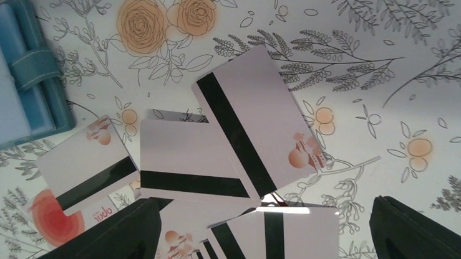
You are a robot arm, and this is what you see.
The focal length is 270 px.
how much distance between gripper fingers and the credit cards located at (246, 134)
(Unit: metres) 0.081 m
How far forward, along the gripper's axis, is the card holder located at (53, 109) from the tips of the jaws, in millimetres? 109 mm
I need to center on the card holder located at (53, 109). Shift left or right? left
